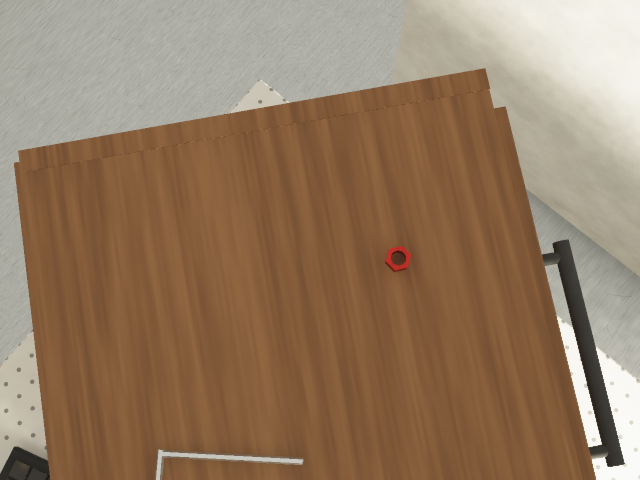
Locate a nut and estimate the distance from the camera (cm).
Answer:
[403, 253], 48.5 cm

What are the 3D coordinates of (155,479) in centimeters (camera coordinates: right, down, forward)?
(-8.9, 13.0, 46.2)

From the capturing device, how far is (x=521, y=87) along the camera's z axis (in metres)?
1.255

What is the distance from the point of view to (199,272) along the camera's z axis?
488 millimetres

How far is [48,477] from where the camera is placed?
2.753 ft

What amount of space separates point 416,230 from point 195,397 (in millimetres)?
157

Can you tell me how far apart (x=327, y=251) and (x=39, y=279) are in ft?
0.544

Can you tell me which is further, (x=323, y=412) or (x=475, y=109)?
(x=475, y=109)

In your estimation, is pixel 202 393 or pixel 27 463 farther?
pixel 27 463

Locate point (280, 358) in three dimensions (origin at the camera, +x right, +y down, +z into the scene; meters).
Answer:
(-0.022, 0.066, 0.478)

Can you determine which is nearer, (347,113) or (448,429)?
(448,429)

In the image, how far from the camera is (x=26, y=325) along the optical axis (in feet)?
4.957

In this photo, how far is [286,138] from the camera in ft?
1.655

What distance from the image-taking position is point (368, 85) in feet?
5.252

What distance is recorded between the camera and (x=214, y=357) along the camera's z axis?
47.8cm

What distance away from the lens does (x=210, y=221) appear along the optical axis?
49.4 cm

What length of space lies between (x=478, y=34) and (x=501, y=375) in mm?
837

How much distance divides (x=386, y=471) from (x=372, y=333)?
0.076 metres
